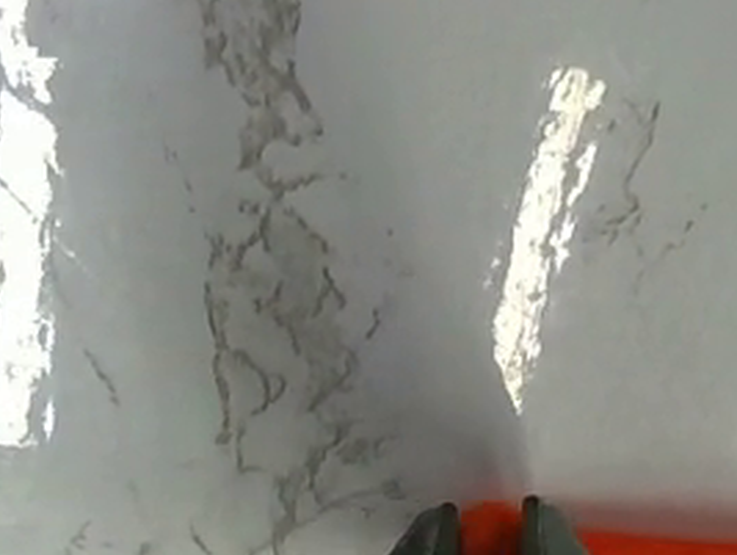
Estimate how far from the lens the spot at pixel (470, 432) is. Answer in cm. around 14.6 centimeters
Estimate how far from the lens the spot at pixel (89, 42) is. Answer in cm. around 12.1 centimeters
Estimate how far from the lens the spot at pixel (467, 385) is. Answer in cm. around 14.3 centimeters
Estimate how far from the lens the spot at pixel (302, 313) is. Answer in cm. around 13.6 centimeters
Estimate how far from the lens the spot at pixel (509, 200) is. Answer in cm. around 13.3 centimeters
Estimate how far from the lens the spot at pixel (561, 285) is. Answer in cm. around 13.8 centimeters
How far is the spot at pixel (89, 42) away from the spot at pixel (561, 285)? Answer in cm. around 6.2 centimeters
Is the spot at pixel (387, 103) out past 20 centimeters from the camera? no
